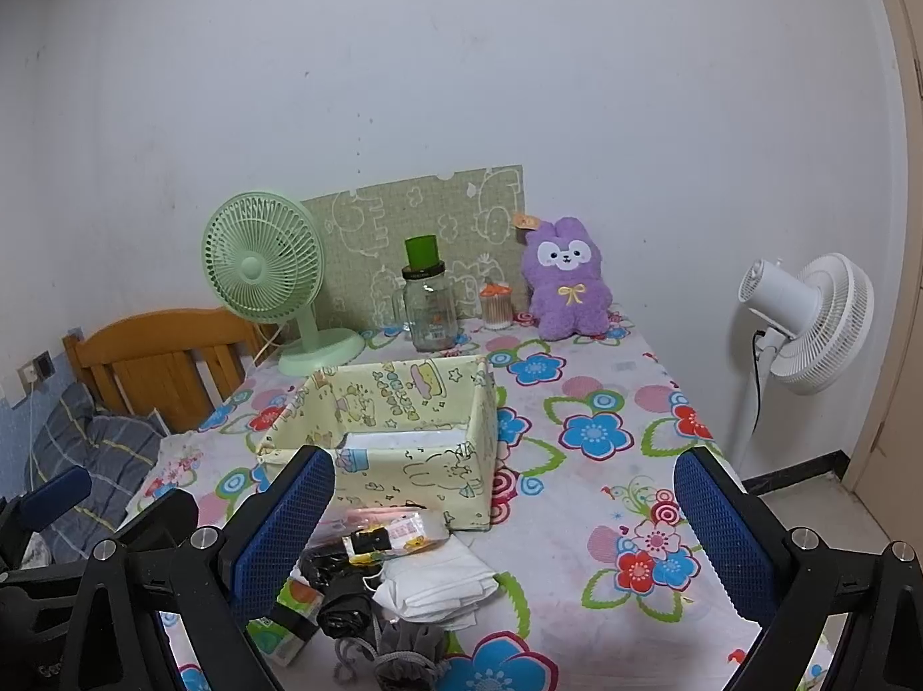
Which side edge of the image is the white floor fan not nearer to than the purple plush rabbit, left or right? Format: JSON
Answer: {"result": "left"}
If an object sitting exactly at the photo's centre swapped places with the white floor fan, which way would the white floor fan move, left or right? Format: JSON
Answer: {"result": "left"}
